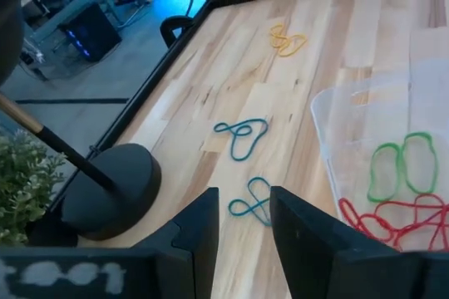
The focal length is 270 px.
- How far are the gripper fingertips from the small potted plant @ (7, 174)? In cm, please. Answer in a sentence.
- Measured from the fingertips, the small potted plant @ (7, 174) is 27.8 cm away.
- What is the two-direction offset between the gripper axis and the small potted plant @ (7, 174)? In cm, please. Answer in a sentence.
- The in-plane displacement from the gripper axis to the small potted plant @ (7, 174) amounts to 22.8 cm to the left and 5.8 cm down.
